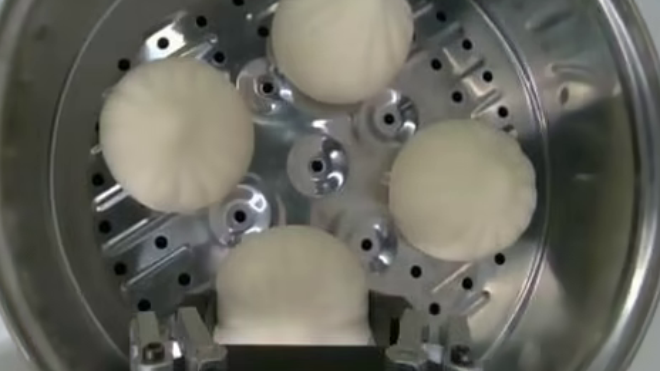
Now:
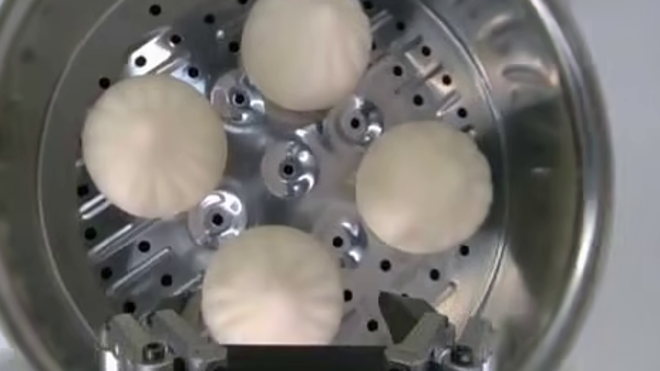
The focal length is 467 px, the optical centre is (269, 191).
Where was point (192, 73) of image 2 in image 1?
[218, 58]
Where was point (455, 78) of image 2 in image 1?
[497, 75]
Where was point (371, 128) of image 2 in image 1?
[407, 125]
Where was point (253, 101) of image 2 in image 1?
[282, 91]
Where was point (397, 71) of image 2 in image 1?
[436, 65]
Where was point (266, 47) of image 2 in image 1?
[300, 33]
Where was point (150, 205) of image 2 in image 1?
[171, 198]
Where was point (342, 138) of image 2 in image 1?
[374, 135]
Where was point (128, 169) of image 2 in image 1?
[149, 160]
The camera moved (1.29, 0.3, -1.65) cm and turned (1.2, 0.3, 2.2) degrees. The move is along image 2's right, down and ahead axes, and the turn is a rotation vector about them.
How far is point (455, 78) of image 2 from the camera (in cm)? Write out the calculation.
Match in image 1: (497, 75)
Lens distortion: small
Corrected for the turn = (497, 75) rotated by (-1.2, -0.3, -2.2) degrees = (488, 77)
Parallax in x = 488 - 455 = 33 px
Pixels from centre = 488 - 269 = 219 px
Depth = (focal length × move right - pixels from centre × move ahead) / parallax = (467 × 1.29 - 219 × (-1.65)) / 33 = (602.43 - (-361.35)) / 33 = 963.78 / 33 = 29.2 cm
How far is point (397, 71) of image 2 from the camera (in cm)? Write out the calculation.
Match in image 1: (436, 65)
Lens distortion: small
Corrected for the turn = (436, 65) rotated by (-1.2, -0.3, -2.2) degrees = (428, 69)
Parallax in x = 428 - 397 = 31 px
Pixels from centre = 428 - 269 = 159 px
Depth = (focal length × move right - pixels from centre × move ahead) / parallax = (467 × 1.29 - 159 × (-1.65)) / 31 = (602.43 - (-262.35)) / 31 = 864.78 / 31 = 27.9 cm
